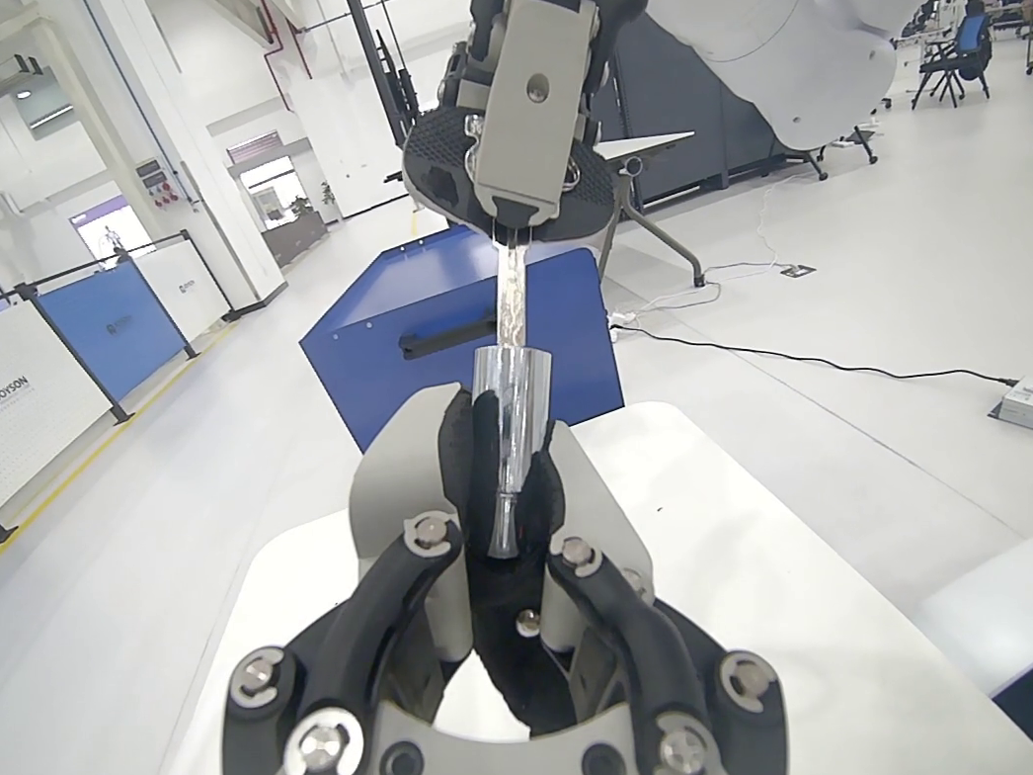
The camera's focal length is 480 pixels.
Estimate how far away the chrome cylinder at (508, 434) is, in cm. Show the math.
Actual size ≈ 5.0 cm
Opposite edges: (503, 558), (513, 346)
Size in pixels = √((513 − 503)² + (558 − 346)²) = 212 px
Distance = focal length × actual size / size in pixels = 480 × 5.0 / 212 = 11.3 cm
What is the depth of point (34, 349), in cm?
310.7
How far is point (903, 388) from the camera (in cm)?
140.0
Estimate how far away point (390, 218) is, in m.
6.40
